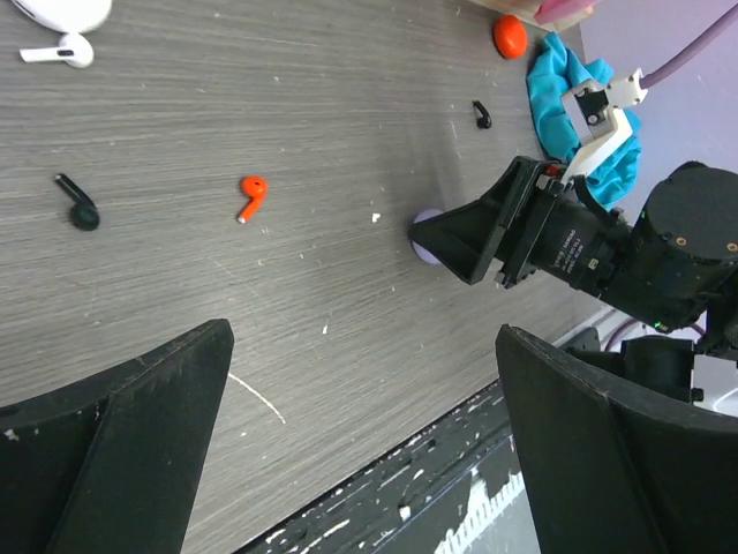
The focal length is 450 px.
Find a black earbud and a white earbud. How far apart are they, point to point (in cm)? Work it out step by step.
Black earbud: pixel (83, 216), depth ≈ 23.2 cm
White earbud: pixel (75, 51), depth ≈ 23.6 cm
Gap across the image ≈ 8.8 cm
Depth gap = 23.6 − 23.2 = 0.4 cm
Total distance = √(gap across the image² + depth gap²) = √(8.8² + 0.4²) = 8.8 cm
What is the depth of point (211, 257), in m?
0.287
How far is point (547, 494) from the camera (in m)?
0.108
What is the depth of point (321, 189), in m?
0.347
